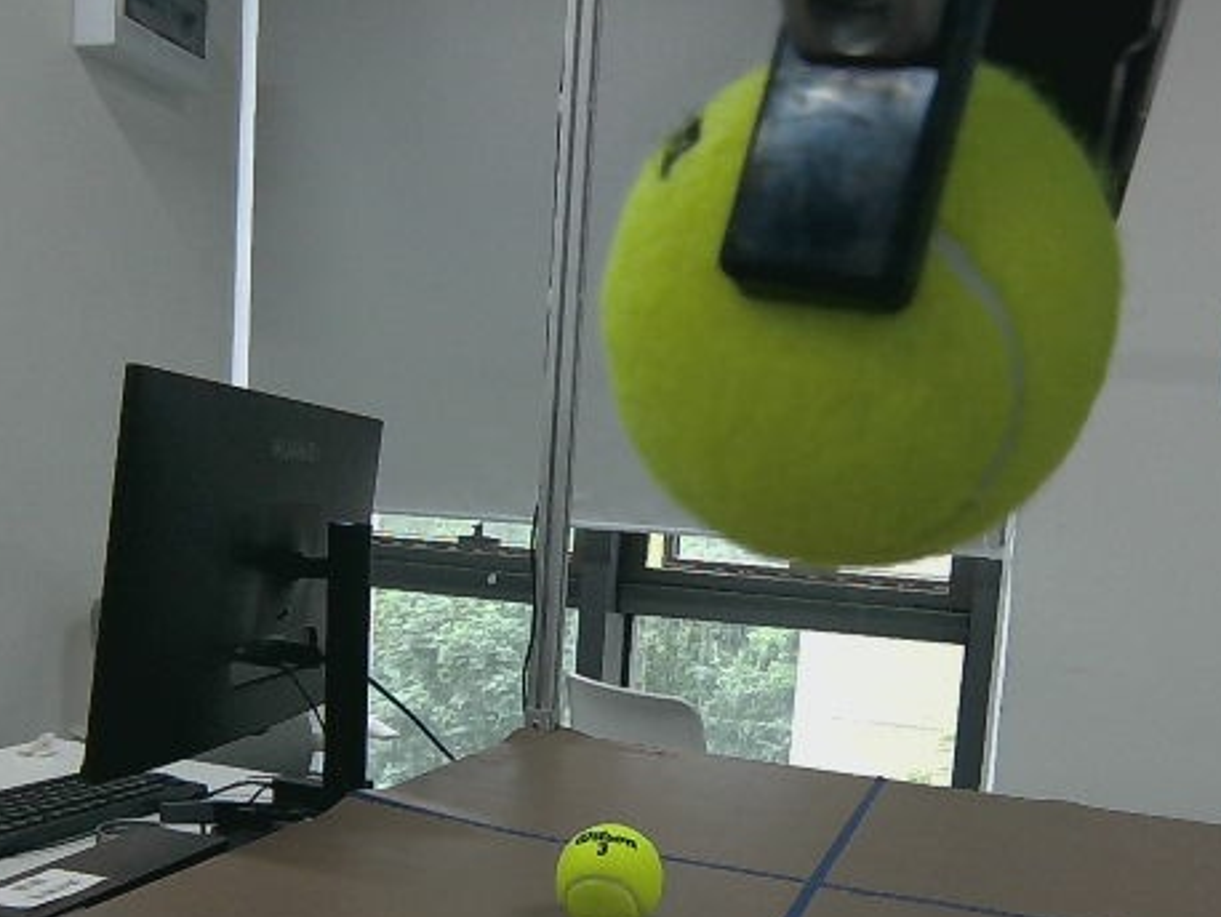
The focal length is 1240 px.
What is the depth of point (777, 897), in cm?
88.5
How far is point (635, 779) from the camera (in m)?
1.212
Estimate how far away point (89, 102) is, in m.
2.347
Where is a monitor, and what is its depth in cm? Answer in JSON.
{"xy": [233, 619], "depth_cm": 109.3}
